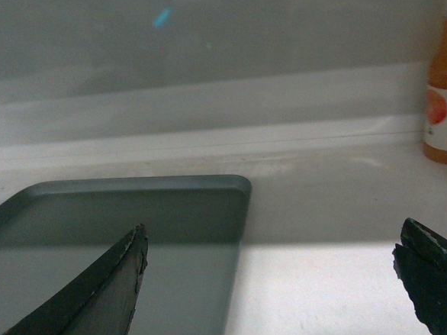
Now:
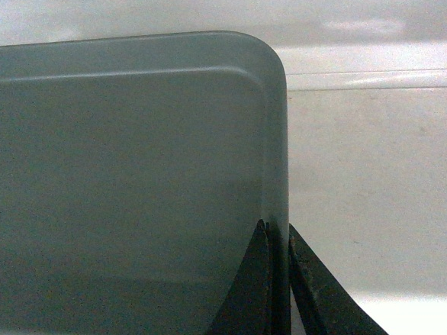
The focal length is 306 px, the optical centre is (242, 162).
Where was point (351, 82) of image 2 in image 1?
[308, 145]
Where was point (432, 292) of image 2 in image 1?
[338, 245]
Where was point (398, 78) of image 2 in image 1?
[338, 141]
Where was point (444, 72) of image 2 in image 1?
[366, 136]
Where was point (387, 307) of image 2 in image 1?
[312, 252]
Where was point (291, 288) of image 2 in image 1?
on the gripper
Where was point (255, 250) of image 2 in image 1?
on the gripper
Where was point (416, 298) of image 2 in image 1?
[328, 248]
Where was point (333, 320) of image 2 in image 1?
on the gripper
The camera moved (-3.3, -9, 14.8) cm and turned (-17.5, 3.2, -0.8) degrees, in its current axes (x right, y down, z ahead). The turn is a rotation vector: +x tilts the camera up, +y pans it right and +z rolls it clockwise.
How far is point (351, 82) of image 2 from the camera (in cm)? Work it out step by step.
Match in image 1: (308, 145)
Lens distortion: small
With the camera's turn undone = (308, 145) rotated by (17.5, -3.2, 0.8) degrees = (295, 48)
Parallax in x = 295 − 351 = -56 px
Pixels from centre = 295 − 242 = 53 px
Depth = (focal length × move right − pixels from centre × move ahead) ÷ parallax = (306 × (-3.3) − 53 × 14.8) ÷ (-56) = (-1009.8 − 784.4) ÷ (-56) = -1794.2 ÷ (-56) = 32.0 cm
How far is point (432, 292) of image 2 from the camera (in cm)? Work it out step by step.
Match in image 1: (338, 245)
Lens distortion: small
With the camera's turn undone = (338, 245) rotated by (17.5, -3.2, 0.8) degrees = (316, 150)
Parallax in y = 150 − 292 = -142 px
Pixels from centre = 150 − 162 = -12 px
Depth = (focal length × move down − pixels from centre × move ahead) ÷ parallax = (306 × (-9) − (-12) × 14.8) ÷ (-142) = (-2754 − (-177.6)) ÷ (-142) = -2576.4 ÷ (-142) = 18.1 cm
